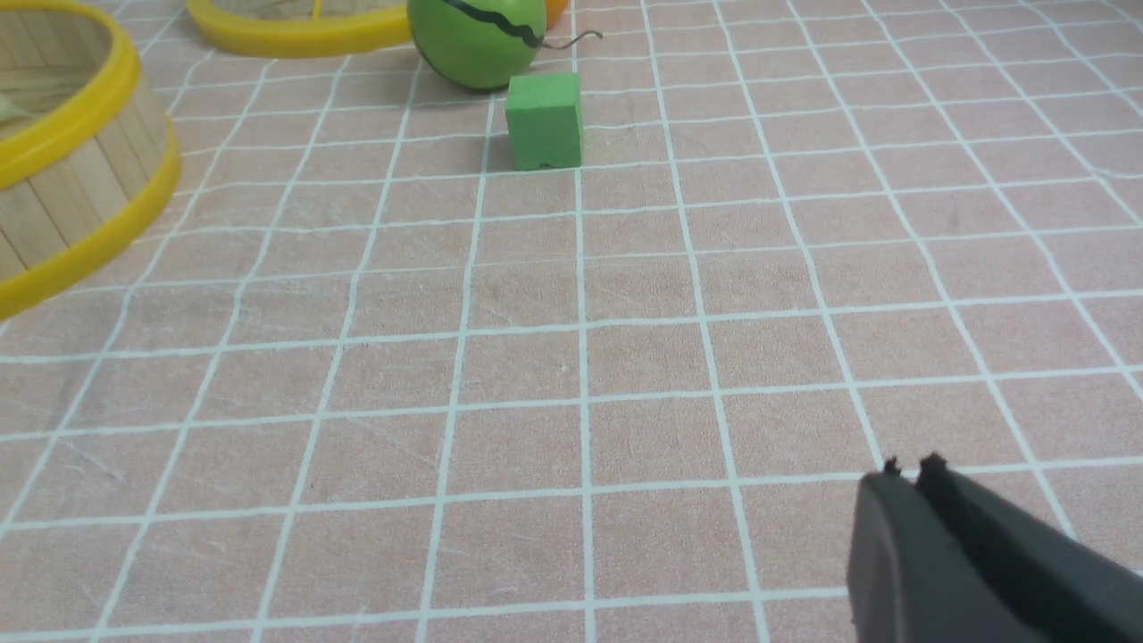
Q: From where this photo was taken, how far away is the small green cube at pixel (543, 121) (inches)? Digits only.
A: 15.9
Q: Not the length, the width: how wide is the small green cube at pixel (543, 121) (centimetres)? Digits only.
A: 3.6
